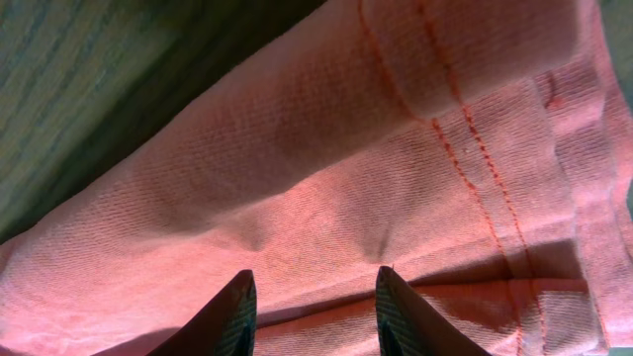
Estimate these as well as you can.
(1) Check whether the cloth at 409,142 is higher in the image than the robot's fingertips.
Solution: yes
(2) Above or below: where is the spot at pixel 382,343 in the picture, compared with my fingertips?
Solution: below
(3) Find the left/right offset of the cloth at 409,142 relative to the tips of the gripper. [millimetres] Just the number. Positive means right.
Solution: +23
